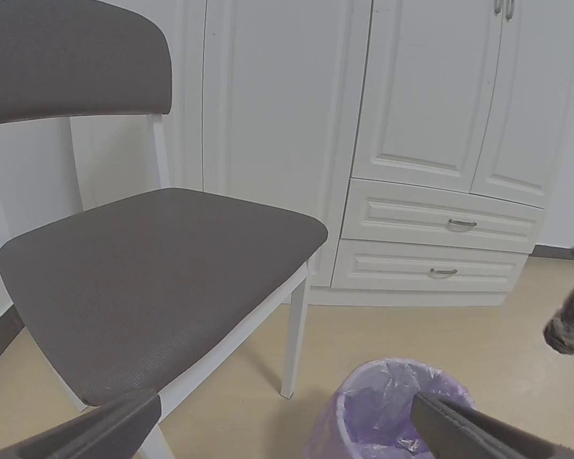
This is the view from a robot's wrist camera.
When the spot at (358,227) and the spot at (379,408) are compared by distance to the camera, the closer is the spot at (379,408).
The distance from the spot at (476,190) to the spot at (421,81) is 37.5 cm.
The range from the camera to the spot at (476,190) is 77.7 cm.
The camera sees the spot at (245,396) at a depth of 57.4 cm.
